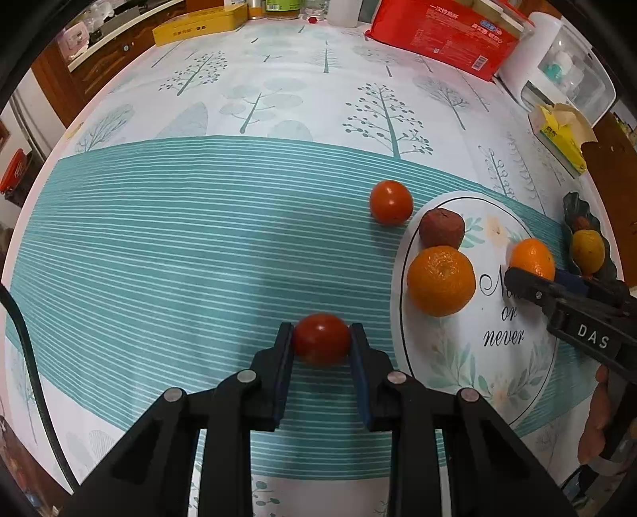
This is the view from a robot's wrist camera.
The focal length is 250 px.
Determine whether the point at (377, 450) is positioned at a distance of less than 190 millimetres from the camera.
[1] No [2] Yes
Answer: [2] Yes
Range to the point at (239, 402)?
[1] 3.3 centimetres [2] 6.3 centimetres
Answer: [2] 6.3 centimetres
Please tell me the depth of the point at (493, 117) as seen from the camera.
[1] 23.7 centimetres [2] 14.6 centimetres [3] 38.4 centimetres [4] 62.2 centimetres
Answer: [1] 23.7 centimetres
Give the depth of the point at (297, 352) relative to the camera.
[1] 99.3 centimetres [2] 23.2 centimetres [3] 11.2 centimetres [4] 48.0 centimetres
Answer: [3] 11.2 centimetres
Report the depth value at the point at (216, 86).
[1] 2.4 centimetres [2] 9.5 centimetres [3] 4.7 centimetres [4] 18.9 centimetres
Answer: [4] 18.9 centimetres
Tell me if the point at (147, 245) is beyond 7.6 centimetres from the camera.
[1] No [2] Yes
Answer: [2] Yes
